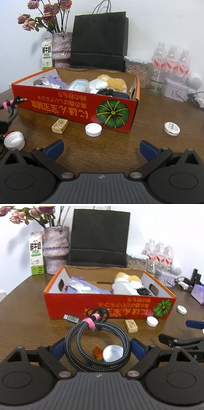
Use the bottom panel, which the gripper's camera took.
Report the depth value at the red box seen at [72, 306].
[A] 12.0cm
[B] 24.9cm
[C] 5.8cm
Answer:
[B] 24.9cm
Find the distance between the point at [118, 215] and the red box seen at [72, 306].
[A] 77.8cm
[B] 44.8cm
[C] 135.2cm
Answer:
[B] 44.8cm
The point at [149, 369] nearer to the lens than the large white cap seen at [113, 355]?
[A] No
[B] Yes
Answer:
[B] Yes
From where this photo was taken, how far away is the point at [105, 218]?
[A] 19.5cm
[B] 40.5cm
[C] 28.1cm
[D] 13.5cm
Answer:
[B] 40.5cm
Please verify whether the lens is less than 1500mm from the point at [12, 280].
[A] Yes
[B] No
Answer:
[A] Yes
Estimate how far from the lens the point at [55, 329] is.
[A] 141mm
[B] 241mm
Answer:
[B] 241mm
